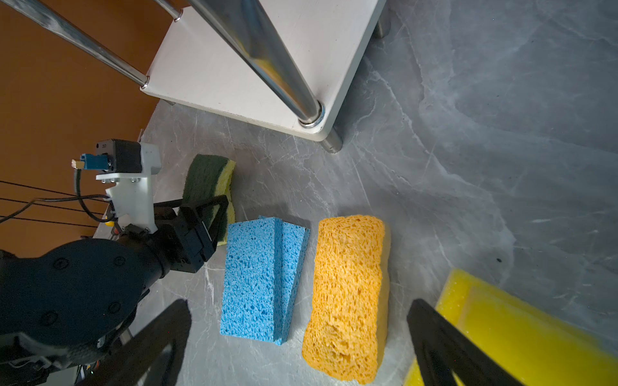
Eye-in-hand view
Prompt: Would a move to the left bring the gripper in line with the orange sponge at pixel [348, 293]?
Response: No.

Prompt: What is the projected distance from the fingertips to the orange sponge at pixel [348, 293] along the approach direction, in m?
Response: Approximately 0.049 m.

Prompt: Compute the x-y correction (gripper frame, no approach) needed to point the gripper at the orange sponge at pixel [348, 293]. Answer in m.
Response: Right by 0.036 m; down by 0.053 m.

